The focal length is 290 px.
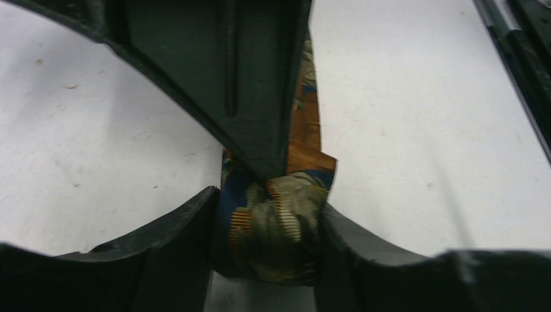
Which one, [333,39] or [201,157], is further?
[333,39]

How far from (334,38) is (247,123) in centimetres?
16.2

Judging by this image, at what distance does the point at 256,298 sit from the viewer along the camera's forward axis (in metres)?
0.133

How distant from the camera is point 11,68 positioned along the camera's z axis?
0.172 metres

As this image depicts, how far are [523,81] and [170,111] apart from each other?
27.4cm

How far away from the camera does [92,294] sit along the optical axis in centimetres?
5.0

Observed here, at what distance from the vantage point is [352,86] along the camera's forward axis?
208mm

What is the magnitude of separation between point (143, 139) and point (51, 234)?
6.3 cm

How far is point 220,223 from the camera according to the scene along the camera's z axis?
0.359 ft

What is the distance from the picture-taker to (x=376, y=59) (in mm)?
225

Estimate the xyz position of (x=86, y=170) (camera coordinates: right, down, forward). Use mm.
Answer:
(-98, 8, 149)

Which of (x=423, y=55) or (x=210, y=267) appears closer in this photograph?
(x=210, y=267)

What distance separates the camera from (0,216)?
13.3 cm

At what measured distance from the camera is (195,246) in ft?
0.336

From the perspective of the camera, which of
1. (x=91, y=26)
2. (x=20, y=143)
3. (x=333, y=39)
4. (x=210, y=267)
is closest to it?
(x=91, y=26)

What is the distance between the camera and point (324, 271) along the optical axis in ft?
0.301

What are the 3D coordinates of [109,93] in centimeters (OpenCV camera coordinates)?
(-10.0, -3.7, 17.4)

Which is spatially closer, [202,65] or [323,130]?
[202,65]

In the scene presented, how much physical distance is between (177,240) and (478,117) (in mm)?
222

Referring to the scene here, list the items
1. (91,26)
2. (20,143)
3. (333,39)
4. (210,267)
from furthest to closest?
(333,39) → (20,143) → (210,267) → (91,26)

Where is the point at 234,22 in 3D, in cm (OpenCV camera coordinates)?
(-1.2, -3.8, 8.4)

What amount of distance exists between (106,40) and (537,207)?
0.789 feet

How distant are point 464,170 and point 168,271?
0.608ft
